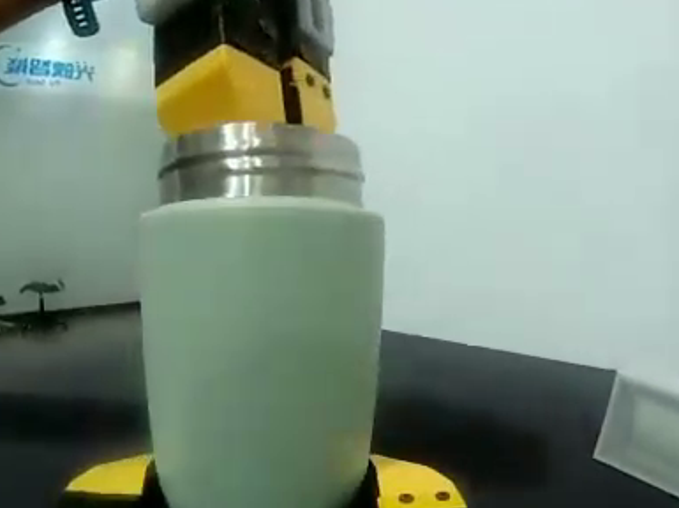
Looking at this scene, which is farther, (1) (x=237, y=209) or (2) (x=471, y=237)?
(2) (x=471, y=237)

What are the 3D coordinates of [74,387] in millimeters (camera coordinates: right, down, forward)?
(-255, 129, 280)

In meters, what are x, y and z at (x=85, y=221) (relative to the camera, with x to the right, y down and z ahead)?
(-0.497, -0.077, 0.614)

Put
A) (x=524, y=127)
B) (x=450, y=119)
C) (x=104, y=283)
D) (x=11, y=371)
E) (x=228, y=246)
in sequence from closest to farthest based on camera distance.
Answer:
1. (x=228, y=246)
2. (x=11, y=371)
3. (x=524, y=127)
4. (x=450, y=119)
5. (x=104, y=283)

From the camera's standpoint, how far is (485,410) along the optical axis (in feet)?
0.962

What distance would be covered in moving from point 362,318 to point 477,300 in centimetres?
48.9

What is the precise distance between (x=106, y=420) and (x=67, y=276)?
509 millimetres

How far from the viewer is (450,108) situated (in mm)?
533

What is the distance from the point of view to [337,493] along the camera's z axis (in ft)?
0.238

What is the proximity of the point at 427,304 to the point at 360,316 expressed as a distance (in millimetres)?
514

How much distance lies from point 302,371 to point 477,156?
0.524 m

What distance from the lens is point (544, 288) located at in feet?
1.510

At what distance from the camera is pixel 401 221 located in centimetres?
59.4

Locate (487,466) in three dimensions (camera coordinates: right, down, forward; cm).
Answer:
(10.5, 13.4, 20.3)

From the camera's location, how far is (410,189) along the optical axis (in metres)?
0.582

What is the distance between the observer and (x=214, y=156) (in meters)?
0.066

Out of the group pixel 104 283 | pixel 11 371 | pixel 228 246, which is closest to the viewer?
pixel 228 246

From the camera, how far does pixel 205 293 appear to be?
63mm

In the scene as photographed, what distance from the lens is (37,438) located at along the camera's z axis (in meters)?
0.175

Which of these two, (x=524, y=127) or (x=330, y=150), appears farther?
(x=524, y=127)

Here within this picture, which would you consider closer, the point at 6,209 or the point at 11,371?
the point at 11,371

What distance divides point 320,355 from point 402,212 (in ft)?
1.778

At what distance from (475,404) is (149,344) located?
1.028 ft
